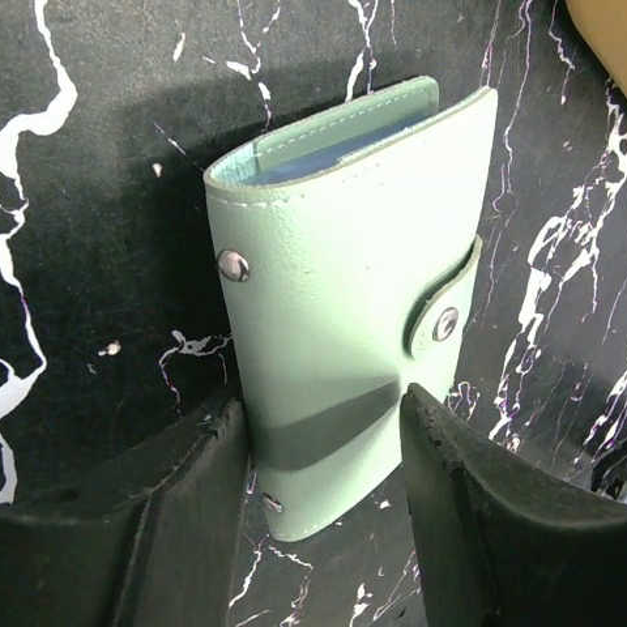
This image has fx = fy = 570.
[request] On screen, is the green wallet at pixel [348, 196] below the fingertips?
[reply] no
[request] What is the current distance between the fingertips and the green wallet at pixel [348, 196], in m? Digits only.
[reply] 0.065
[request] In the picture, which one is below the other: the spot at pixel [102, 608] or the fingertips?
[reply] the spot at pixel [102, 608]
